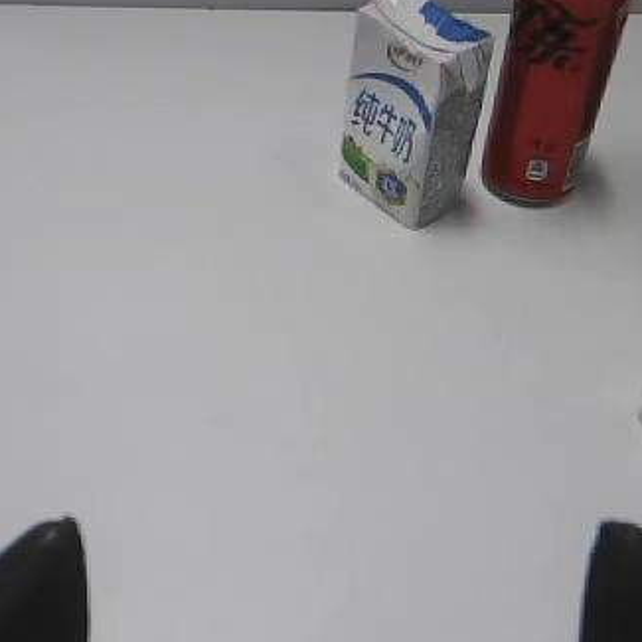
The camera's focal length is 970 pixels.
the milk carton at <419, 60> sideways correction:
4.5 centimeters right
camera range to the milk carton at <419, 60>:
44.8 centimeters
